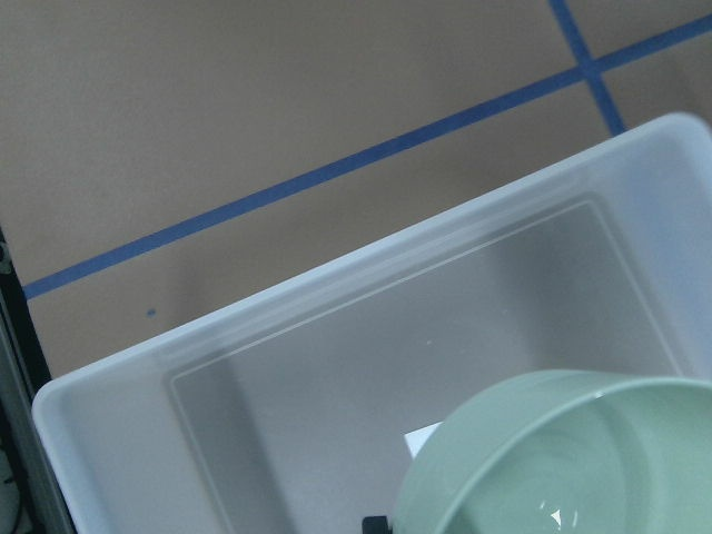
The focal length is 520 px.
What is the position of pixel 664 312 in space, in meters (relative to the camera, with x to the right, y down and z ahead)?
(0.183, 0.025, 0.307)

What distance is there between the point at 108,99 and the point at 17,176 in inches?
3.21

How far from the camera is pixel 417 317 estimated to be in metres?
0.321

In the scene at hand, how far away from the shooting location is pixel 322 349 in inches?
12.79

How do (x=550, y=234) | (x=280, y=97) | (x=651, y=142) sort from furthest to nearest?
(x=280, y=97) → (x=550, y=234) → (x=651, y=142)

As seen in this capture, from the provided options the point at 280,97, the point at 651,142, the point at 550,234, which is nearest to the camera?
the point at 651,142

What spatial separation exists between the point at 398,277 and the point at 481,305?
0.053 m

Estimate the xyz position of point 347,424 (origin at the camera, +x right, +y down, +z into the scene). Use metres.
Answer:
(-0.005, 0.096, 0.321)

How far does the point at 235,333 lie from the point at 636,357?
0.805 ft

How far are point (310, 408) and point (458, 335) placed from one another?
10.3cm

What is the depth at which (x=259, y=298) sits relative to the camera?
227 mm

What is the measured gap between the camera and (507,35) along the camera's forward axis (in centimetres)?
32.7

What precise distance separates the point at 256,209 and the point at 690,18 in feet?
0.972

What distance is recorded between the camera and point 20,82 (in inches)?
13.93

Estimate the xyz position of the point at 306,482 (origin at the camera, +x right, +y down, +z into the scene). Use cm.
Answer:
(-3.1, 13.1, 32.1)

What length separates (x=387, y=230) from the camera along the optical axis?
1.072 feet

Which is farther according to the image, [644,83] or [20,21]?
[20,21]

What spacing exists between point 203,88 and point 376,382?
0.222 m

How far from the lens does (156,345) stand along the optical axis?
23.0 cm

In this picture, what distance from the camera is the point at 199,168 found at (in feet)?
1.113

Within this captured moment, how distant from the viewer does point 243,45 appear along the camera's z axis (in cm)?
34.2
